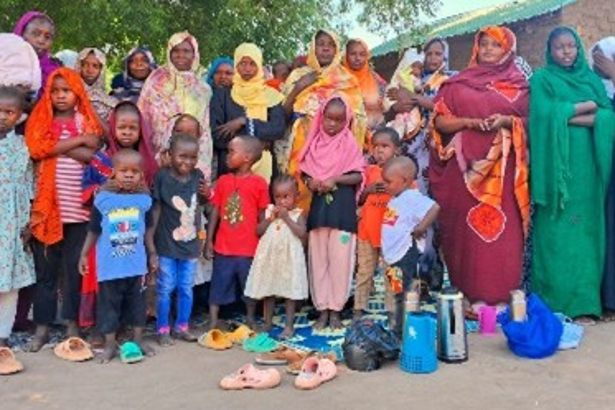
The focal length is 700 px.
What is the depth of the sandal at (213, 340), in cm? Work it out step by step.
Opposite edges: (199, 336), (231, 347)
Physical size ≈ 20.5 cm
Size in pixels = √((231 - 199)² + (347 - 336)²) = 34 px
Depth = focal length · physical size / size in pixels = 700 · 20.5 / 34 = 422.1 cm
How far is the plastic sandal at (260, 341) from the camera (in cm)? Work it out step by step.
Opposite edges: (242, 347), (279, 341)
Physical size ≈ 22.4 cm
Size in pixels = √((279 - 242)² + (347 - 341)²) = 37 px
Depth = focal length · physical size / size in pixels = 700 · 22.4 / 37 = 423.8 cm
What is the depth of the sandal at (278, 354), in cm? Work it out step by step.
Opposite edges: (256, 356), (307, 354)
Physical size ≈ 28.2 cm
Size in pixels = √((307 - 256)² + (356 - 354)²) = 51 px
Depth = focal length · physical size / size in pixels = 700 · 28.2 / 51 = 387.1 cm
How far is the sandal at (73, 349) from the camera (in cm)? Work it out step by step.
Opposite edges: (53, 349), (92, 349)
Physical size ≈ 22.5 cm
Size in pixels = 92 - 53 = 39 px
Depth = focal length · physical size / size in pixels = 700 · 22.5 / 39 = 403.8 cm
